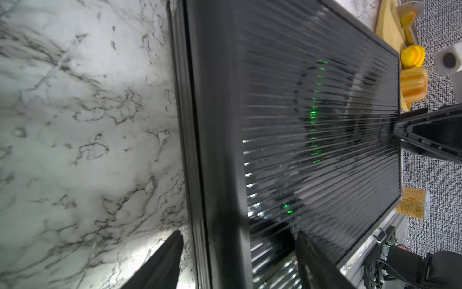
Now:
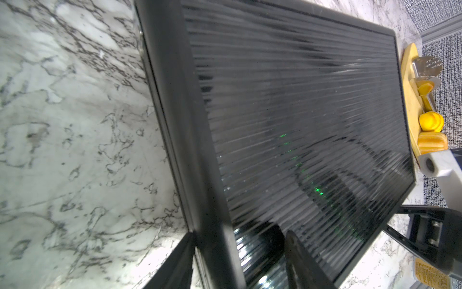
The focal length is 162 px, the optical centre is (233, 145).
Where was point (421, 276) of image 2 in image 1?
[399, 208]
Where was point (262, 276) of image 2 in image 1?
moved
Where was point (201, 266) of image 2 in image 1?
moved
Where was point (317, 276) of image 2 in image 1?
on the gripper
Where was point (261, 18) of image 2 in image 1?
out of view
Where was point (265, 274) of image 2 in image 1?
moved
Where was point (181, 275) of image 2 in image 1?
on the gripper
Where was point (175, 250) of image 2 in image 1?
on the gripper
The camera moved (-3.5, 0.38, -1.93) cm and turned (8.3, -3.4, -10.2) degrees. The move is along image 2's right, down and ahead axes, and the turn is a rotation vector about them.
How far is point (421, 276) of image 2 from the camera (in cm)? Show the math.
Same point in image 1: (399, 208)
Lens distortion: small, but non-square pixels can throw off triangulation
Depth ~ 42.8 cm
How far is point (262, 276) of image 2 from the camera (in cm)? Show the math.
Same point in image 1: it moved, so can't triangulate
Depth ~ 7.6 cm
